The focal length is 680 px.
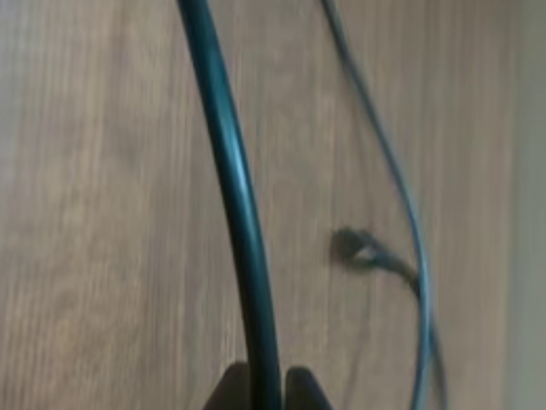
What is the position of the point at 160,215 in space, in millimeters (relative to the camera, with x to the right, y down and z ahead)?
(-31, 3, 188)

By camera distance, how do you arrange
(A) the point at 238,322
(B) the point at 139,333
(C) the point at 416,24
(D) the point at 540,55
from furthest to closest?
(D) the point at 540,55 > (C) the point at 416,24 > (A) the point at 238,322 > (B) the point at 139,333

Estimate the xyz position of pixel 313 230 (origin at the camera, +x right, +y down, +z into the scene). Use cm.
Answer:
(1.5, 0.9, 24.7)

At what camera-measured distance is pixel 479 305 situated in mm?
375

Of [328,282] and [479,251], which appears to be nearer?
[328,282]

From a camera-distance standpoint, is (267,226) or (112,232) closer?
(112,232)

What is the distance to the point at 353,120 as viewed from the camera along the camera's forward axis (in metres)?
0.268

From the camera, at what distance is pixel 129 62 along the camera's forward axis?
0.581 ft

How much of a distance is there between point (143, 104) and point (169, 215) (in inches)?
1.24

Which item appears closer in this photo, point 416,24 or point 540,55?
point 416,24

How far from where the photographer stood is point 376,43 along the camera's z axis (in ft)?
0.925

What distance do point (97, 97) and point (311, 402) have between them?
0.370 ft

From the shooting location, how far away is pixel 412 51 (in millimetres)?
307

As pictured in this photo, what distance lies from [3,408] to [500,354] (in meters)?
0.318

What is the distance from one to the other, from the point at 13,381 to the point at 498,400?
12.50 inches

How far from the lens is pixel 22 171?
0.154 m

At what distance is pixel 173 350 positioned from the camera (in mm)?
193

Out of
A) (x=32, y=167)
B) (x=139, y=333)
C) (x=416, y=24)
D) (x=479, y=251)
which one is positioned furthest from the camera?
(x=479, y=251)

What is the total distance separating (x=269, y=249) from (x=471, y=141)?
0.182m

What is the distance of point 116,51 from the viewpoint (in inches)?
6.84

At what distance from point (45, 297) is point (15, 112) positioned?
0.141 feet

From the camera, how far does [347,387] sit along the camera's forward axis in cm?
26.8

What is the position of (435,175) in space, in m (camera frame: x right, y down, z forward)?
(0.079, -0.015, 0.329)
